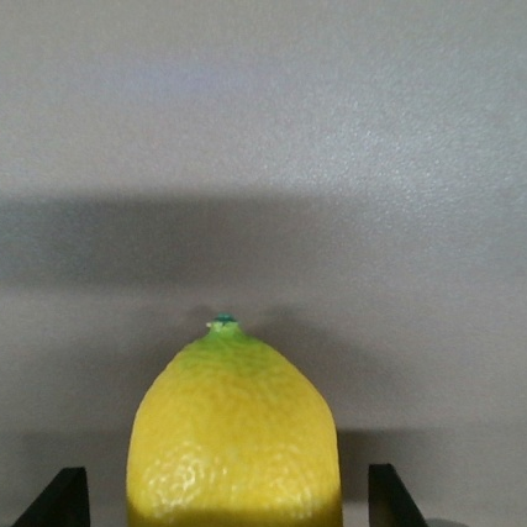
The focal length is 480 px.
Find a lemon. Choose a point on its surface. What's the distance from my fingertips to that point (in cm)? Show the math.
Where the fingertips would meet: pixel (229, 472), depth ≈ 16.4 cm
Lemon: pixel (235, 509), depth ≈ 10.6 cm
Forward = object depth − fingertip depth = 10.6 − 16.4 = -5.8 cm
Right of the fingertips ≈ 0.5 cm
Down from the fingertips ≈ -1.3 cm
Distance = √(forward² + right² + down²) = √((-5.8)² + 0.5² + (-1.3)²) = 6.0 cm
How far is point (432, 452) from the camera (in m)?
0.167
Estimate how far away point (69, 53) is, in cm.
14.4
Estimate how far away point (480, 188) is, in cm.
14.9
